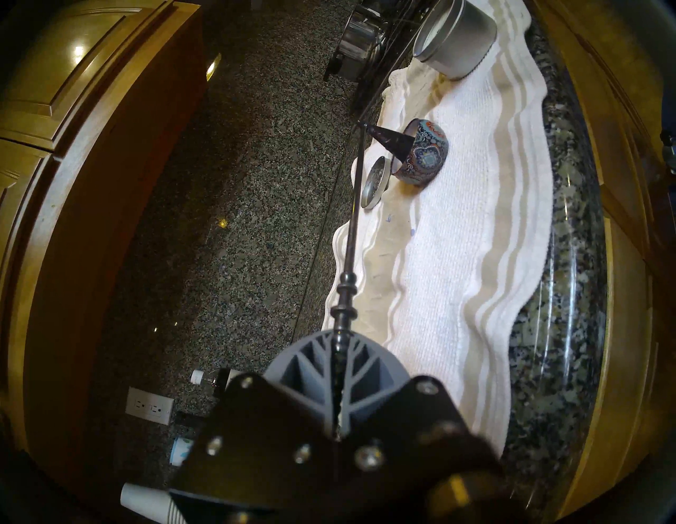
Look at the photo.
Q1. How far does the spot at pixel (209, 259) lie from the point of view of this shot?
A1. 24.6 inches

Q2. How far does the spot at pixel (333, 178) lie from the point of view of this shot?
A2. 30.3 inches

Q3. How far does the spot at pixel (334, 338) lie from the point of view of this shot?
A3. 4.3 inches

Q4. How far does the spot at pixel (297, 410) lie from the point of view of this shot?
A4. 2.7 inches

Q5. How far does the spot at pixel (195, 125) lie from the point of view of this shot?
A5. 25.9 inches

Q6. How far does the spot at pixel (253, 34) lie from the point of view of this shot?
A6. 29.8 inches

